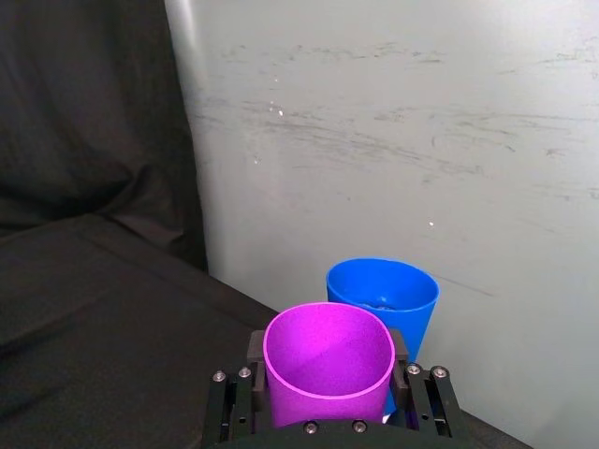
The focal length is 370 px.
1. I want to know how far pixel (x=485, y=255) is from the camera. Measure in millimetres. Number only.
540
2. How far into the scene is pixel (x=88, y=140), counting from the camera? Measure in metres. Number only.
0.660
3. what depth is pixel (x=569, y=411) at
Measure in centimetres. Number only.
54.1
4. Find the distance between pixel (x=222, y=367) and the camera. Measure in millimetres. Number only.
387
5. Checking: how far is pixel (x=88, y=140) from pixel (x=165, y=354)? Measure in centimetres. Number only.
45.3
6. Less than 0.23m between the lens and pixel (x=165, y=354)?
no
